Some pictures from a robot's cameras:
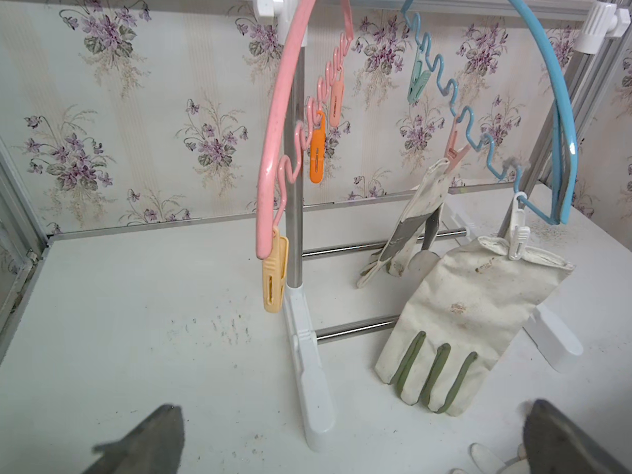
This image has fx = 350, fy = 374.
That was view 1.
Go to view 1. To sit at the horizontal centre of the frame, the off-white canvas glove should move left.
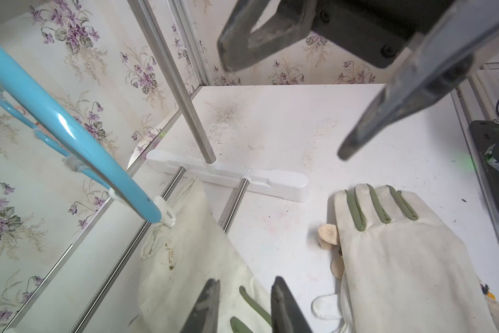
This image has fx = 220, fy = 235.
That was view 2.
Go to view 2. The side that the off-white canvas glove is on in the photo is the right.
